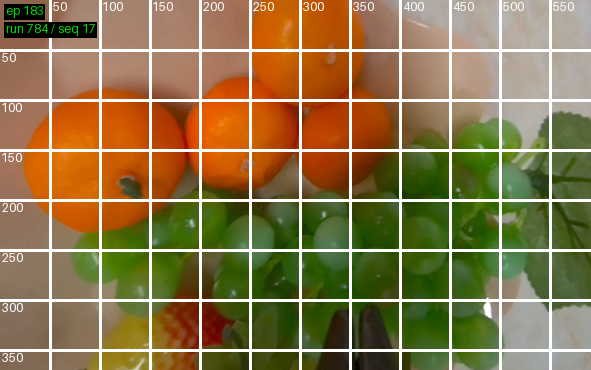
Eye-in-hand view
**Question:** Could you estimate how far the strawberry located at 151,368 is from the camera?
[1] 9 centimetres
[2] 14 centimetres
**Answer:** 2

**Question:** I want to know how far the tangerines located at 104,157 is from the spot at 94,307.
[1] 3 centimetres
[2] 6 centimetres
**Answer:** 2

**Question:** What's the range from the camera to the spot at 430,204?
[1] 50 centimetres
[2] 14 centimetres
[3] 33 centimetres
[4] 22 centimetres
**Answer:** 2

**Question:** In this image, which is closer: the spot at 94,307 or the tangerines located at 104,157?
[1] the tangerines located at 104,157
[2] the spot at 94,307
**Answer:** 1

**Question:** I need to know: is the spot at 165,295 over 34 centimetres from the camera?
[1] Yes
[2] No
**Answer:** 2

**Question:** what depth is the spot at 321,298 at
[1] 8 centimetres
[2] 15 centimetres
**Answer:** 2

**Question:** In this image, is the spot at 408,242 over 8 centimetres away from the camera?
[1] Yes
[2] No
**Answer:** 1

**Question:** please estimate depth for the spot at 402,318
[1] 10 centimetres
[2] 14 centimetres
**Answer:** 2

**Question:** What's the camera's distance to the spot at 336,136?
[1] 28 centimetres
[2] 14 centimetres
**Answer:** 2

